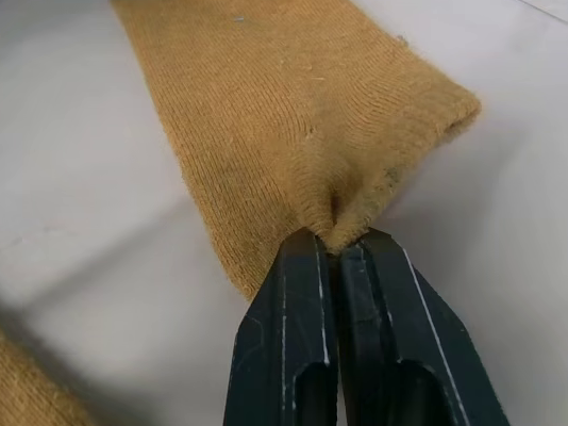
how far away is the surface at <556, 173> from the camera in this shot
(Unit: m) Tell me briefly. Along the camera's viewing axis, the surface at <556, 173> is 0.111 m out.
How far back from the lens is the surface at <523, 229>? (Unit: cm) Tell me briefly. The range from the camera to the surface at <523, 229> is 10.3 cm.
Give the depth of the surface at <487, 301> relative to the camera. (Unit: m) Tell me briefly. Relative to the camera, the surface at <487, 301> sits at a depth of 0.095 m.
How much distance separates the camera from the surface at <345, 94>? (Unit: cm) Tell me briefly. The camera is separated from the surface at <345, 94> by 11.5 cm.
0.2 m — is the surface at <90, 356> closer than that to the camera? yes
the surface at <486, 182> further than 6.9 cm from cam yes
